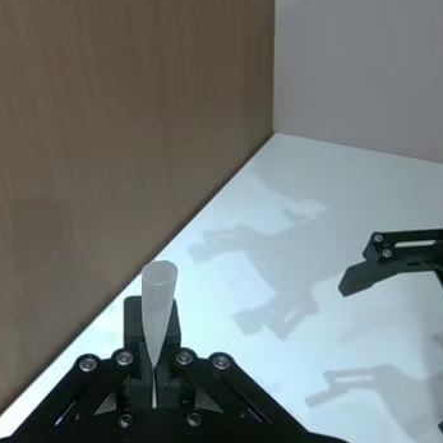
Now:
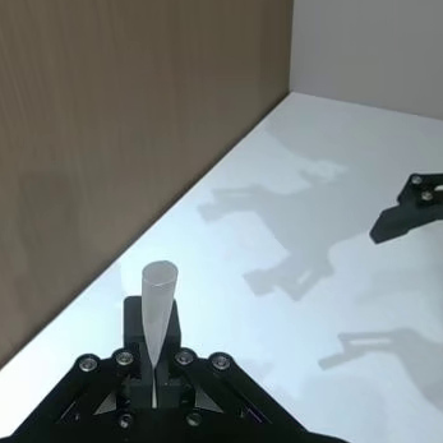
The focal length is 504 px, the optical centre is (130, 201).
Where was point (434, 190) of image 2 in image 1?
[394, 247]
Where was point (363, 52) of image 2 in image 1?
[341, 97]
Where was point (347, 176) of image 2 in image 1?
[329, 216]
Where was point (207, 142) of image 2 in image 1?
[195, 185]
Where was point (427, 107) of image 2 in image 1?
[402, 148]
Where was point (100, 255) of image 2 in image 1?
[95, 298]
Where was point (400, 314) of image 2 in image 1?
[381, 351]
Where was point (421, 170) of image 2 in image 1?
[399, 209]
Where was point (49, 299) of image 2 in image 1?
[47, 342]
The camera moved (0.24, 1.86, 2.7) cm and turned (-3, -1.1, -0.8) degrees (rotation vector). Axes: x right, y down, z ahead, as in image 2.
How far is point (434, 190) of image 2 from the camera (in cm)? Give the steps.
In image 1: (394, 247)
Lens distortion: small
With the camera's turn undone = (394, 247) rotated by (3, 1.1, 0.8) degrees = (405, 225)
Disparity in y = 225 - 190 = 35 px
Pixels from centre = 225 - 201 = 24 px
Depth = (focal length × move down - pixels from centre × move ahead) / disparity = (504 × 1.86 - 24 × 2.7) / 35 = (937.44 - 64.8) / 35 = 872.64 / 35 = 24.9 cm
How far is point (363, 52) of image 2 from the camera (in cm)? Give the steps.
In image 1: (341, 97)
Lens distortion: small
With the camera's turn undone = (341, 97) rotated by (3, 1.1, 0.8) degrees = (357, 71)
Disparity in y = 71 - 52 = 19 px
Pixels from centre = 71 - 201 = -130 px
Depth = (focal length × move down - pixels from centre × move ahead) / disparity = (504 × 1.86 - (-130) × 2.7) / 19 = (937.44 - (-351)) / 19 = 1288.44 / 19 = 67.8 cm
